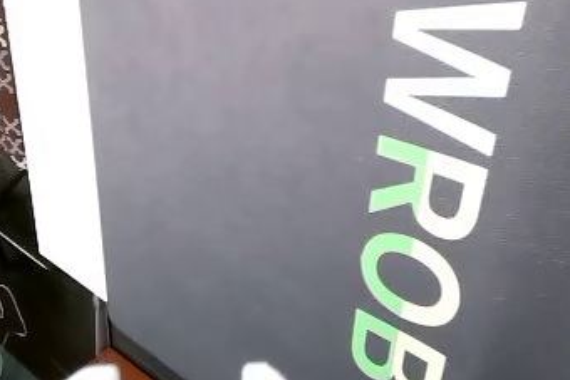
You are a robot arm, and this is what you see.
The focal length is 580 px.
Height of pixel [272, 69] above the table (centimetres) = 0.0
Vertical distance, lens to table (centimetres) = 19.0
